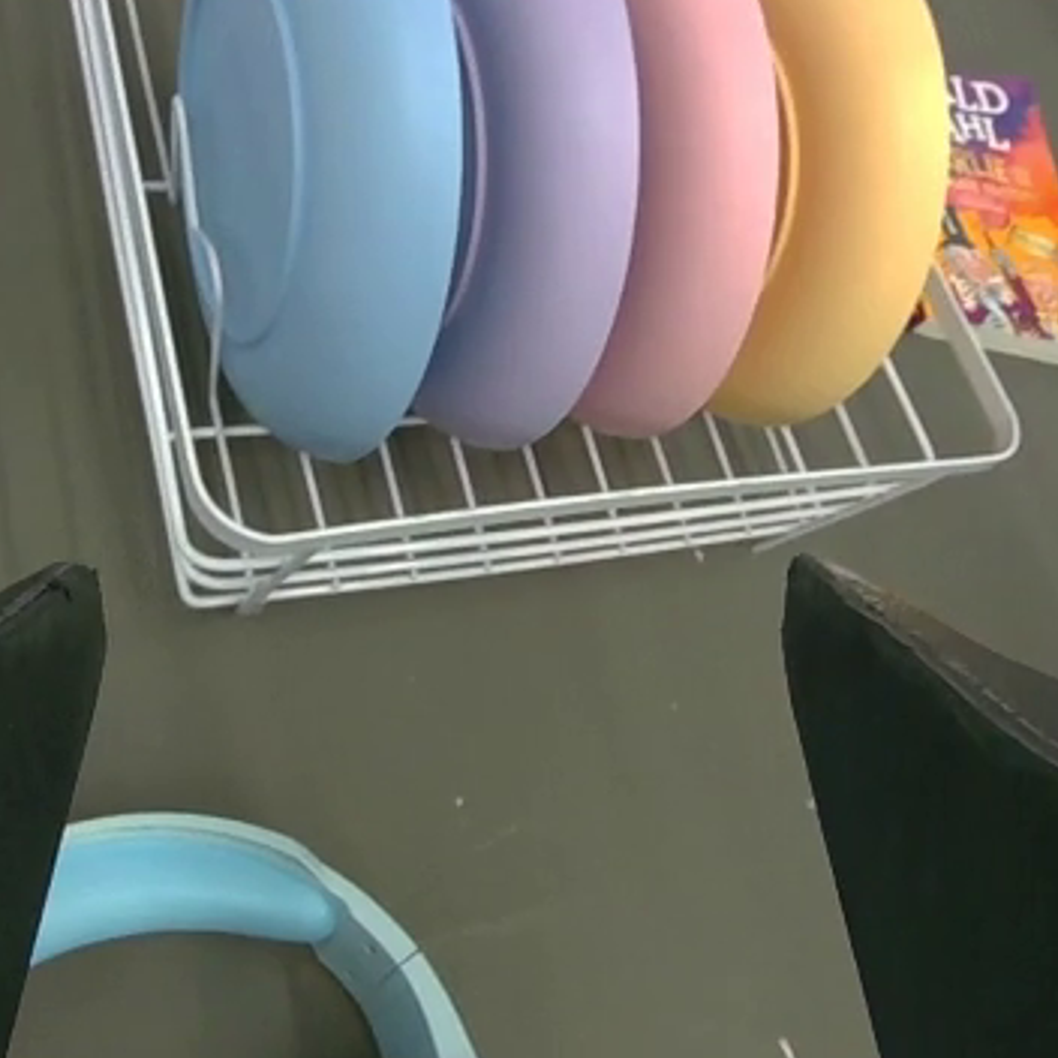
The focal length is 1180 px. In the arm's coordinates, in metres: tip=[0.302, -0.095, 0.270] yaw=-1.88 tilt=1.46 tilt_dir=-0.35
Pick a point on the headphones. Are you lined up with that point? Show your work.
Headphones: pixel (145, 873)
Where the gripper would land if it went straight down: (152, 928)
Error right in the picture ≈ -0.006 m
Error up in the picture ≈ 0.012 m
Picture right, in the arm's axes = (cos(yaw), sin(yaw)) = (cos(-1.88), sin(-1.88)) = (-0.304, -0.953)
Picture up, in the arm's axes = (-sin(yaw), cos(yaw)) = (0.953, -0.304)
Move = error right × picture right + error up × picture up = -0.006 × (-0.304, -0.953) + 0.012 × (0.953, -0.304) = (0.013, 0.002) m
Goal = tip + move = (0.302, -0.095) + (0.013, 0.002) = (0.315, -0.093) m
Length of the move = √(0.013² + 0.002²) = 0.013 m
Lined up (within 0.02 m)? 0.013 < 0.02, so yes
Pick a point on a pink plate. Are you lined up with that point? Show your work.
Pink plate: pixel (704, 211)
Where the gripper would land if it went straight down: (152, 928)
Error right in the picture ≈ 0.111 m
Error up in the picture ≈ 0.175 m
Picture right, in the arm's axes = (cos(yaw), sin(yaw)) = (cos(-1.88), sin(-1.88)) = (-0.304, -0.953)
Picture up, in the arm's axes = (-sin(yaw), cos(yaw)) = (0.953, -0.304)
Move = error right × picture right + error up × picture up = 0.111 × (-0.304, -0.953) + 0.175 × (0.953, -0.304) = (0.133, -0.159) m
Goal = tip + move = (0.302, -0.095) + (0.133, -0.159) = (0.435, -0.254) m
Length of the move = √(0.133² + (-0.159)²) = 0.207 m
Lined up (within 0.02 m)? 0.207 ≥ 0.02, so no
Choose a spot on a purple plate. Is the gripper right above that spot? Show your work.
Purple plate: pixel (551, 97)
Where the gripper would land if it went straight down: (152, 928)
Error right in the picture ≈ 0.055 m
Error up in the picture ≈ 0.183 m
Picture right, in the arm's axes = (cos(yaw), sin(yaw)) = (cos(-1.88), sin(-1.88)) = (-0.304, -0.953)
Picture up, in the arm's axes = (-sin(yaw), cos(yaw)) = (0.953, -0.304)
Move = error right × picture right + error up × picture up = 0.055 × (-0.304, -0.953) + 0.183 × (0.953, -0.304) = (0.158, -0.108) m
Goal = tip + move = (0.302, -0.095) + (0.158, -0.108) = (0.460, -0.203) m
Length of the move = √(0.158² + (-0.108)²) = 0.191 m
Lined up (within 0.02 m)? 0.191 ≥ 0.02, so no
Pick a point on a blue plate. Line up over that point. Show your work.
Blue plate: pixel (317, 22)
Where the gripper would land if it went straight down: (152, 928)
Error right in the picture ≈ -0.010 m (measured parallel to the ground, though from here the point appears right of the landing spot)
Error up in the picture ≈ 0.189 m
Picture right, in the arm's axes = (cos(yaw), sin(yaw)) = (cos(-1.88), sin(-1.88)) = (-0.304, -0.953)
Picture up, in the arm's axes = (-sin(yaw), cos(yaw)) = (0.953, -0.304)
Move = error right × picture right + error up × picture up = -0.010 × (-0.304, -0.953) + 0.189 × (0.953, -0.304) = (0.183, -0.048) m
Goal = tip + move = (0.302, -0.095) + (0.183, -0.048) = (0.485, -0.143) m
Length of the move = √(0.183² + (-0.048)²) = 0.189 m
Lined up already (within 0.02 m)? 0.189 ≥ 0.02, so no
